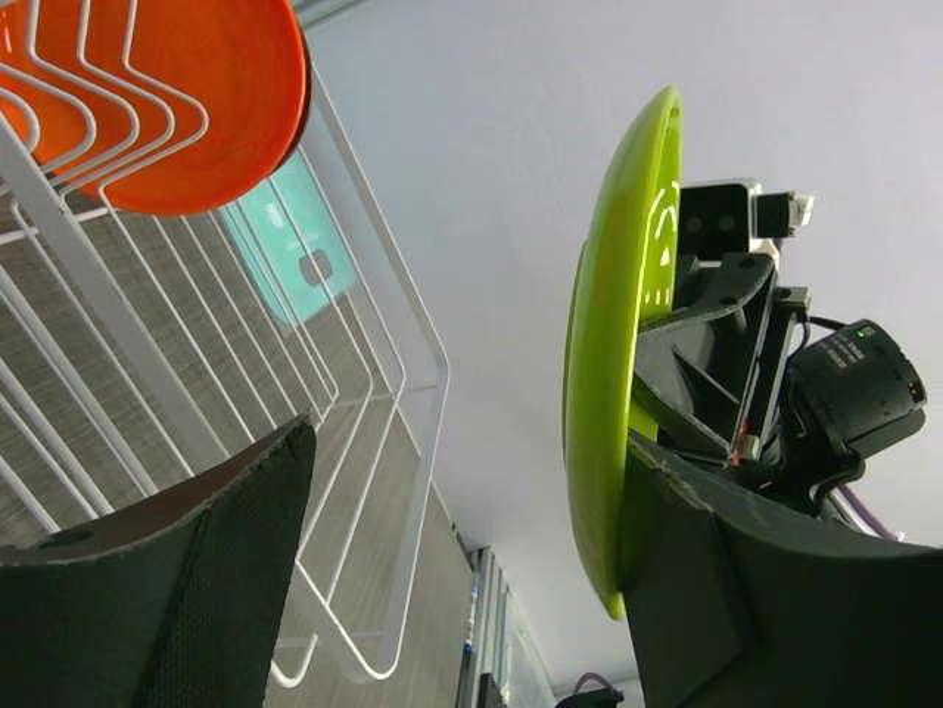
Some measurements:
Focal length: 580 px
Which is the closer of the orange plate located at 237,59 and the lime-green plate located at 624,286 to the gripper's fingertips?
the lime-green plate
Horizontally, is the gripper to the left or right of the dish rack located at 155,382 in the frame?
right
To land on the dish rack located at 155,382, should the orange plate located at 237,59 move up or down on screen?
down
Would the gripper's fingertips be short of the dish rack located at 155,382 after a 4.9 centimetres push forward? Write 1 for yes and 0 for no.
0
